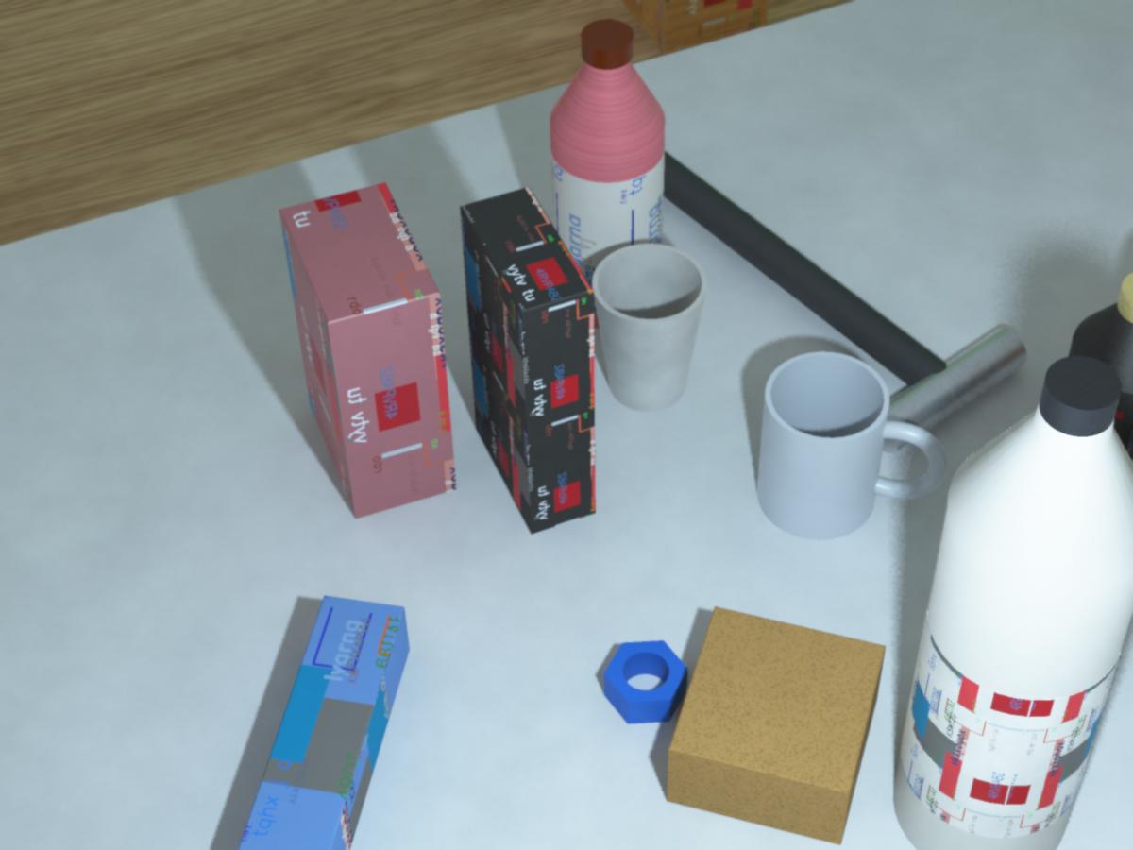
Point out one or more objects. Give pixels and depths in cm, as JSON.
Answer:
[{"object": "bottle", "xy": [606, 152], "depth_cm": 117.8}, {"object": "box", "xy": [531, 357], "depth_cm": 106.5}]

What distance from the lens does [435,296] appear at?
1076 millimetres

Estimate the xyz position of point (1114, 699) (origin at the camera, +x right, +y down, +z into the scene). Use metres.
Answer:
(0.291, 0.146, 1.087)

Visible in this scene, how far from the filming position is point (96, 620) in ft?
3.72

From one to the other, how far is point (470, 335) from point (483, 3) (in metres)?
1.57

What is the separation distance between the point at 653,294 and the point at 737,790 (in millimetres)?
335

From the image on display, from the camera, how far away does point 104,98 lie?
8.314ft

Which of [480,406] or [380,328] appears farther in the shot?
[480,406]

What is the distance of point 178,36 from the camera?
2.62 metres

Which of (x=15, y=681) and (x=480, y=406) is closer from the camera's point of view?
(x=15, y=681)

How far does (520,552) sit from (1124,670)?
33.7 centimetres

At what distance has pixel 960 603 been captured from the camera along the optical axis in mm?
884

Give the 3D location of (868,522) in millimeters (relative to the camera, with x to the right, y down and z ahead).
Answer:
(173, 56, 1172)

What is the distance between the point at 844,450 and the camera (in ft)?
3.64

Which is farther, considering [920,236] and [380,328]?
[920,236]

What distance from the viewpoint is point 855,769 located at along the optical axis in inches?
39.72

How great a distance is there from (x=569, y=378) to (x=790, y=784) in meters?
0.24

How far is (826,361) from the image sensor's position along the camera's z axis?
1149mm
